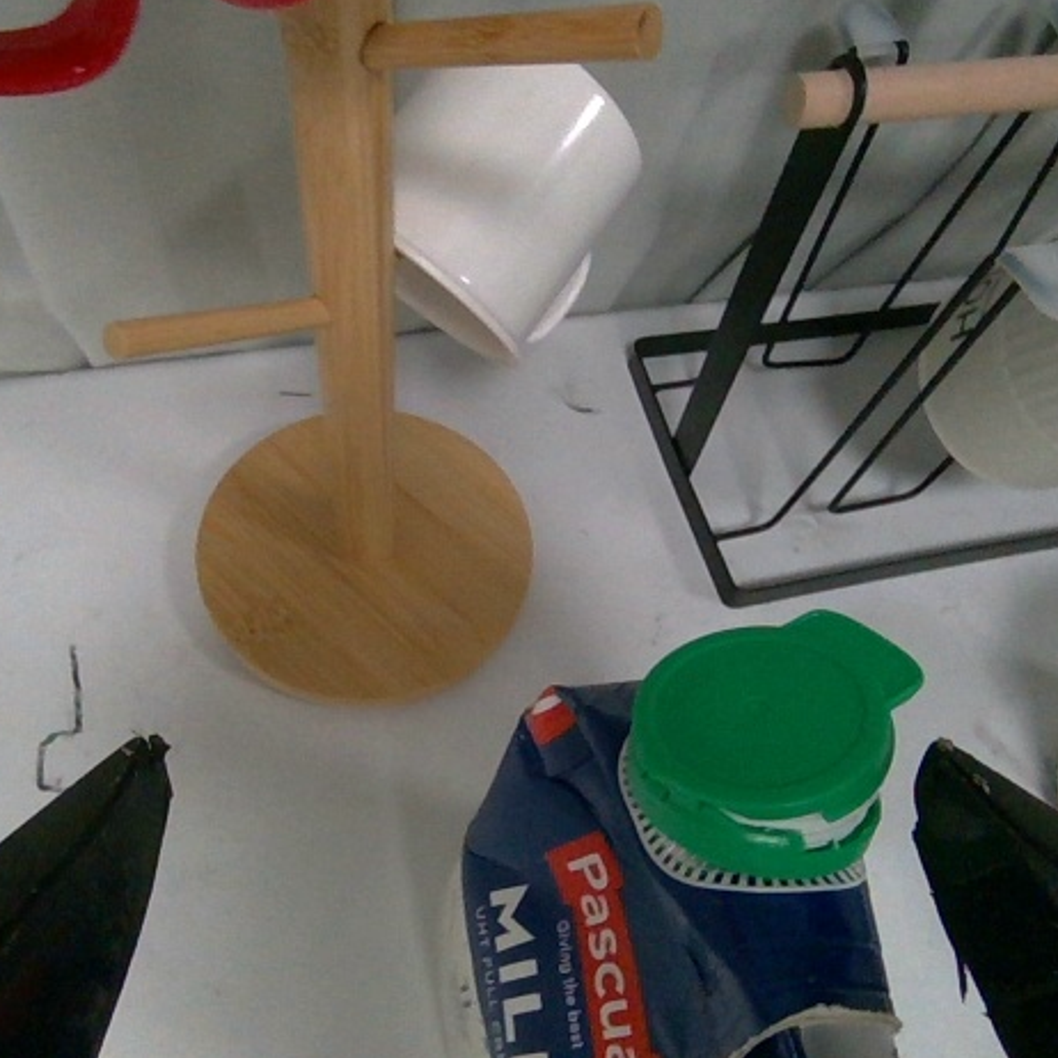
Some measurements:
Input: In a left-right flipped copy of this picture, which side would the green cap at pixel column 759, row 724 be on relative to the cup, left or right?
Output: left
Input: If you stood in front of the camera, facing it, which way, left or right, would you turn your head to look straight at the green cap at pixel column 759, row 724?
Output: left
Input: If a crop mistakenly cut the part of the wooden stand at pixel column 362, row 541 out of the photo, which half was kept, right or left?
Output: right
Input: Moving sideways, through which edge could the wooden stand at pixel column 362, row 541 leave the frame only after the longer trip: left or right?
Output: right
